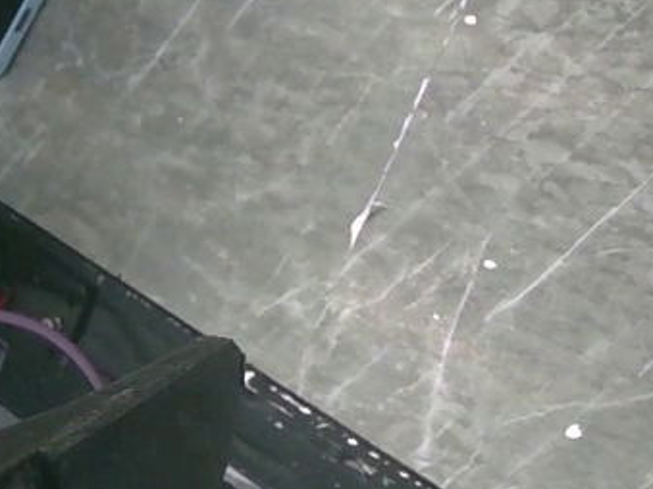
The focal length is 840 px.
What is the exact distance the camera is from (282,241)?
0.546m

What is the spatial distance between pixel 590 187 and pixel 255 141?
22.0cm

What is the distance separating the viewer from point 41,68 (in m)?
0.642

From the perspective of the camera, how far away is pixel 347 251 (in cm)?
52.4

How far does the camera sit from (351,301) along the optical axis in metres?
0.523

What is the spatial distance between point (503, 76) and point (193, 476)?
1.246 ft

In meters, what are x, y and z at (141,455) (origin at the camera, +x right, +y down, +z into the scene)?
(-0.024, 0.029, 0.120)

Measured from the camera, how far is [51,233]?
640 mm

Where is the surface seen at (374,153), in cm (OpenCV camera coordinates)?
(3.0, -5.5, 51.4)

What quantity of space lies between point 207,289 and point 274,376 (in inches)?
2.92

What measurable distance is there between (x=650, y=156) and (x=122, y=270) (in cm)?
36.2

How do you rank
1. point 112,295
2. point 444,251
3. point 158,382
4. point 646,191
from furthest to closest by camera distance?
1. point 112,295
2. point 444,251
3. point 646,191
4. point 158,382

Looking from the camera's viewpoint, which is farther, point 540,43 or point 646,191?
point 540,43

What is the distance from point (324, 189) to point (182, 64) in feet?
0.443

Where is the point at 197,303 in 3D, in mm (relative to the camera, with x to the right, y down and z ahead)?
(-81, 39, 580)

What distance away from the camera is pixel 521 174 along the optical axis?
1.536 feet

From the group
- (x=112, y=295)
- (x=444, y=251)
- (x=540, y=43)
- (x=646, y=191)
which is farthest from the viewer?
(x=112, y=295)

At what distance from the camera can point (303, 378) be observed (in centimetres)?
54.0

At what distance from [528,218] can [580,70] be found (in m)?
0.088

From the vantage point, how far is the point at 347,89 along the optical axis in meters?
0.523

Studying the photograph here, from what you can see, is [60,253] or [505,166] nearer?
[505,166]

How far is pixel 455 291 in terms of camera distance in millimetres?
489

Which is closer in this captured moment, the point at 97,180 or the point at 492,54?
the point at 492,54
